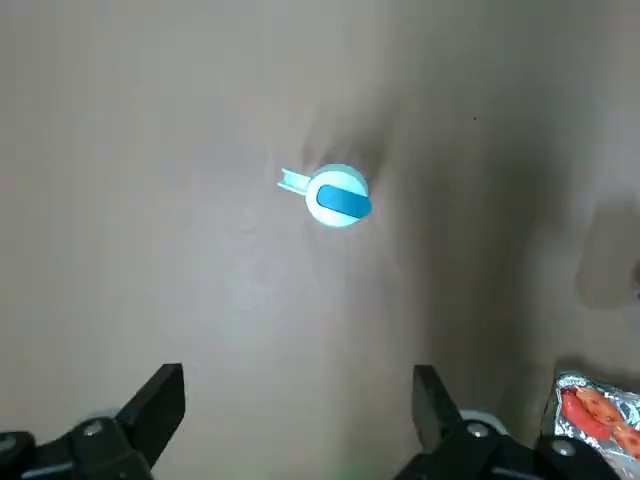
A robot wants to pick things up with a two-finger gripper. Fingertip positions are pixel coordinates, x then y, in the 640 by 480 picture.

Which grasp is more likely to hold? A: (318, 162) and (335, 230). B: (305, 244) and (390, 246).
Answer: A

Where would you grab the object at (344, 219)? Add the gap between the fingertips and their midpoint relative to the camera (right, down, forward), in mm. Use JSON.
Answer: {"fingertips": [[297, 194], [378, 193]], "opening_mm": 83, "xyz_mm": [17, -53, 399]}

